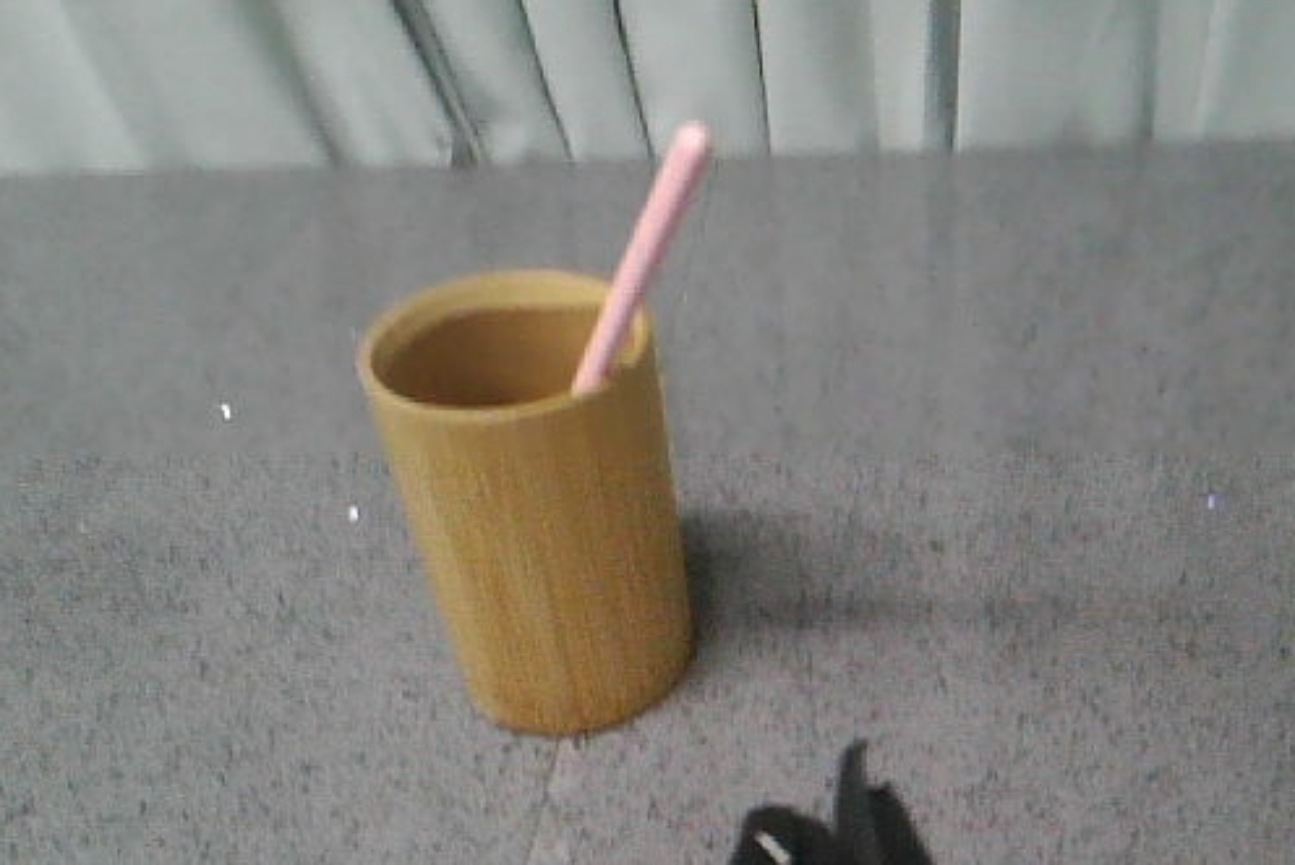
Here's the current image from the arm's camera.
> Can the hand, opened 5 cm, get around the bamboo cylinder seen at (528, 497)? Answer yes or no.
No.
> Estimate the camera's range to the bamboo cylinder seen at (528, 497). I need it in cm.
~35.2 cm.
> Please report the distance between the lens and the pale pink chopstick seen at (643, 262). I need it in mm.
~309 mm.
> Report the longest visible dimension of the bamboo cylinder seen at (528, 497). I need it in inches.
~5.7 in.
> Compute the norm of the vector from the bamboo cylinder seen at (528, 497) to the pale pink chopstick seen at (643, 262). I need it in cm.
~7.9 cm.
